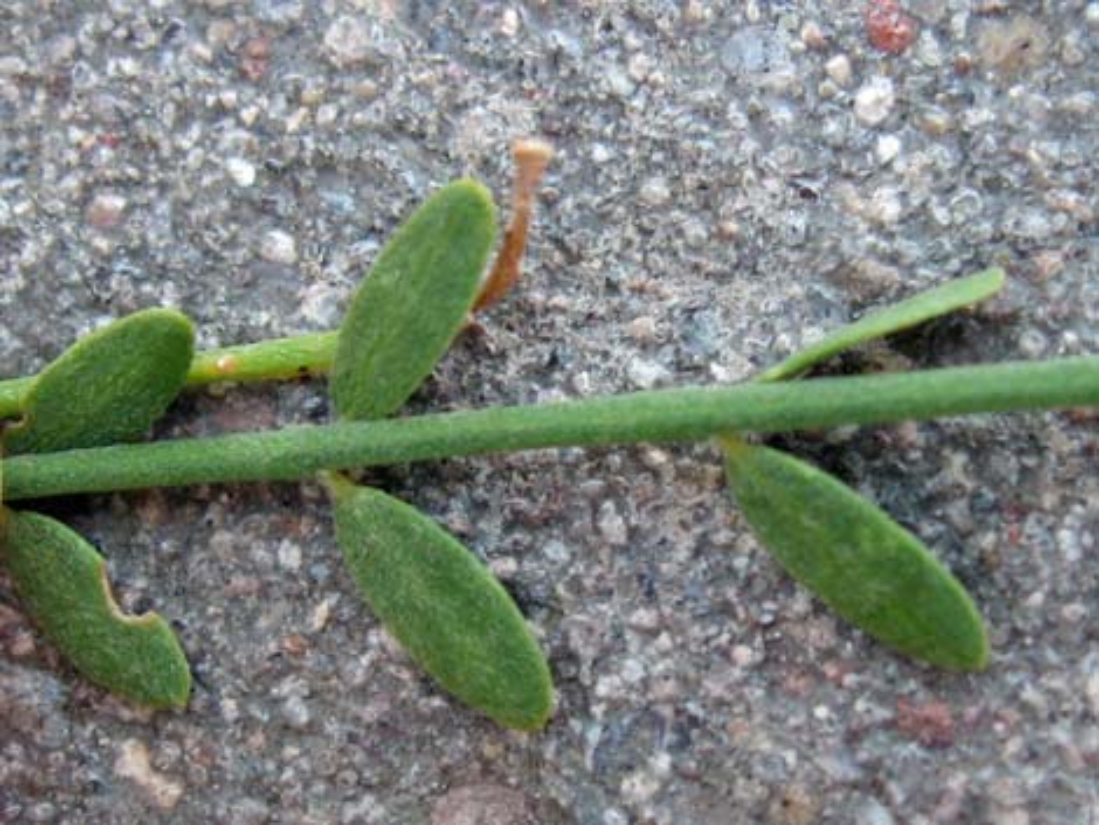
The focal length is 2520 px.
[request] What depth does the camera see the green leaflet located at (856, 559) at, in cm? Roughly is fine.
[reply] 10 cm.
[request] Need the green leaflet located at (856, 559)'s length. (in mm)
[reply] Maybe 14 mm.
